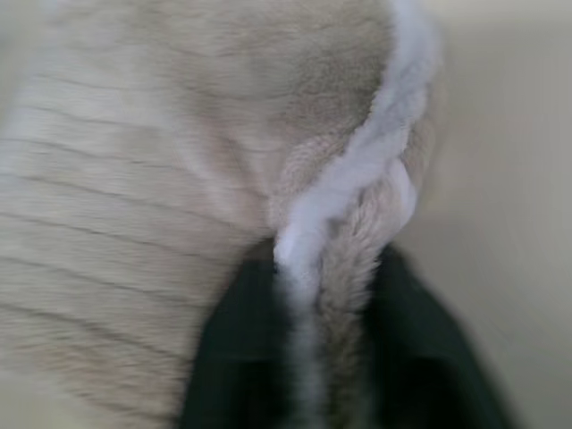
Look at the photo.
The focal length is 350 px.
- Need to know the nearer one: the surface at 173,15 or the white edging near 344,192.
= white edging near 344,192
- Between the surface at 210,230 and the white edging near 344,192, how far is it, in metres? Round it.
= 0.04
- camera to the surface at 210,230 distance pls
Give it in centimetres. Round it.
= 10
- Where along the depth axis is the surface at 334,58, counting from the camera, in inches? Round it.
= 4
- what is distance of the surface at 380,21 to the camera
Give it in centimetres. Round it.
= 10
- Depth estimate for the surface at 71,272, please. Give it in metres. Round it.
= 0.10
